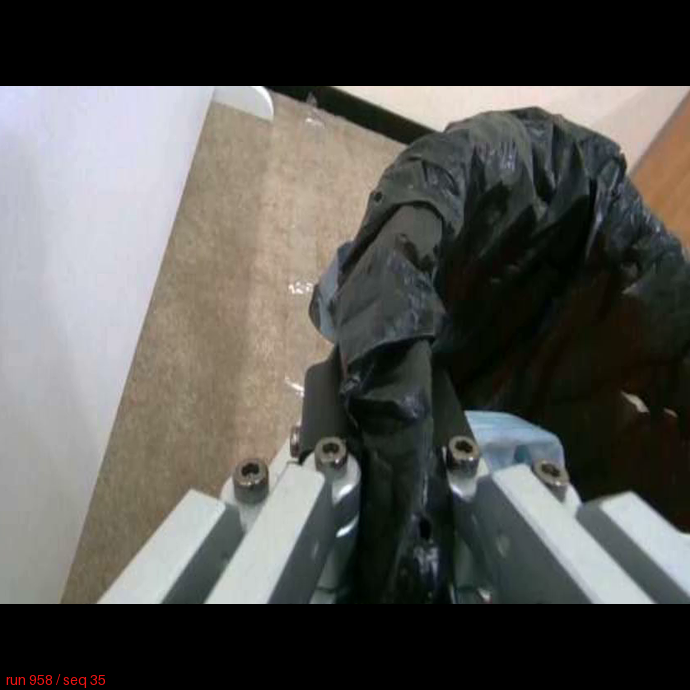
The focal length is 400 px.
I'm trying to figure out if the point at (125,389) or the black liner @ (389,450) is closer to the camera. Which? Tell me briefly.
It looks like the black liner @ (389,450) is nearer.
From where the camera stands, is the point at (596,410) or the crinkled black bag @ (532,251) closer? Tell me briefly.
I'd say the crinkled black bag @ (532,251).
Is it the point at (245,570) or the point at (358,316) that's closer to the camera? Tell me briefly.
The point at (245,570) is nearer.
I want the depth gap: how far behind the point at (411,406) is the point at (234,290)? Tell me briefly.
The point at (234,290) is 51.6 centimetres farther back.
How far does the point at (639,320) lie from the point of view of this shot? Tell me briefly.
18.6 centimetres from the camera.
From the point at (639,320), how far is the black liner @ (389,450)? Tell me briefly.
Around 15.5 centimetres.
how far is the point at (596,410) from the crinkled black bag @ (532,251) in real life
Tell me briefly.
That's roughly 8.2 centimetres.
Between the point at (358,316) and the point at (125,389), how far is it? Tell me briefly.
Best guess: 45.6 centimetres.
